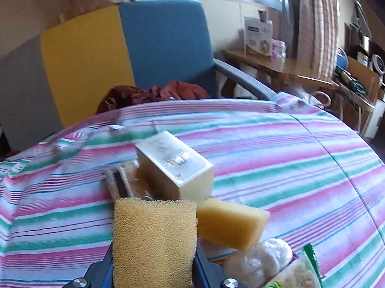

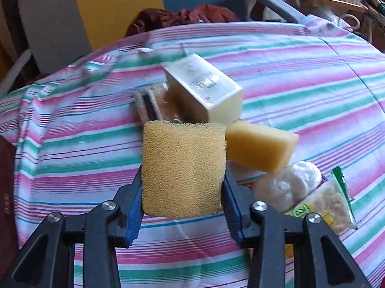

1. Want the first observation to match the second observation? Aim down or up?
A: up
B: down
B
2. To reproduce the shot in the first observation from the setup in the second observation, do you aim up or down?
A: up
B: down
A
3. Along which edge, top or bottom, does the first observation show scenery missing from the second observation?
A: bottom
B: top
B
